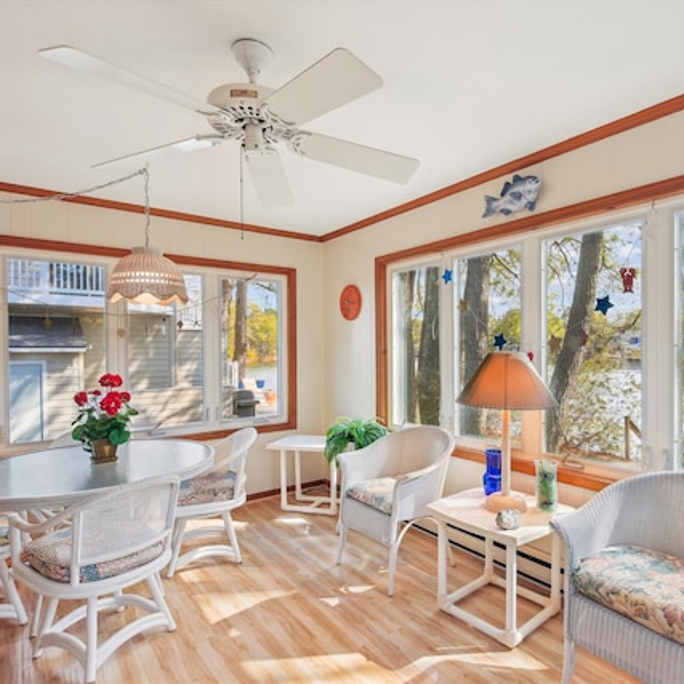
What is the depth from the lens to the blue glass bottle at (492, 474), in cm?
257.8
